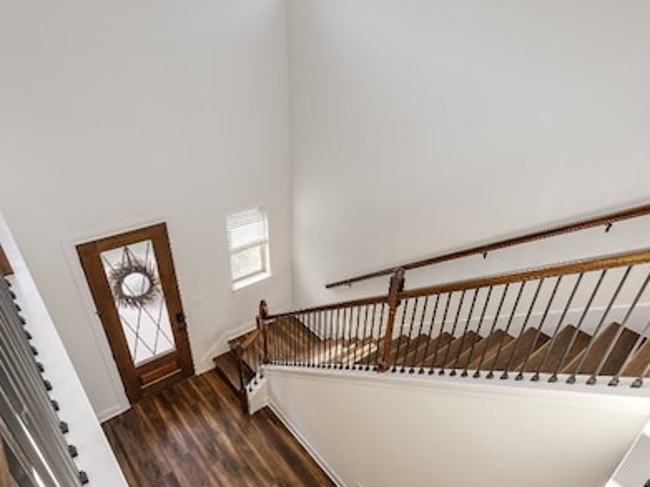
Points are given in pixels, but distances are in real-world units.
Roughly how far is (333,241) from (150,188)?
196 cm

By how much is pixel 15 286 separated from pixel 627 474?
2.67 meters

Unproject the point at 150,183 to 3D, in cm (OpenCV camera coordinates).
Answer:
(-163, -54, 445)

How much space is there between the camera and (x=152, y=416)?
501 centimetres

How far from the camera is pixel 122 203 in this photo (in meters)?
4.34

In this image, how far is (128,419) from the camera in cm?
496

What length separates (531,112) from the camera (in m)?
2.97

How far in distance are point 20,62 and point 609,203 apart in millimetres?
4128

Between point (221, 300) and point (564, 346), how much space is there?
3.93 m

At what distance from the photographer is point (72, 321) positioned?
4.43 m

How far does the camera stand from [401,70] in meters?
3.77

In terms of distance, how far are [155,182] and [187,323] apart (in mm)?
1728

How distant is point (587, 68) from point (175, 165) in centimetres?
353

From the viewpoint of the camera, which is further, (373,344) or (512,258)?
(373,344)

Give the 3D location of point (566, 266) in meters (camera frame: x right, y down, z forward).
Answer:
(1.06, 0.11, 1.90)

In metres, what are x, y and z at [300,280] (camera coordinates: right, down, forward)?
(-0.32, 0.52, 6.14)

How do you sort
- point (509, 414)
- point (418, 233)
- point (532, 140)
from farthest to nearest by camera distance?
point (418, 233), point (532, 140), point (509, 414)

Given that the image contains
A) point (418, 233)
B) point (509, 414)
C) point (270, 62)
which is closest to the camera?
point (509, 414)

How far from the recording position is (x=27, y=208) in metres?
3.83

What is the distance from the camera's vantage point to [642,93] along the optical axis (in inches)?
98.0

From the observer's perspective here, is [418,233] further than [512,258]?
Yes

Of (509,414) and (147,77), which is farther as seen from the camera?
(147,77)

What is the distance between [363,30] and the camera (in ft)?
13.1
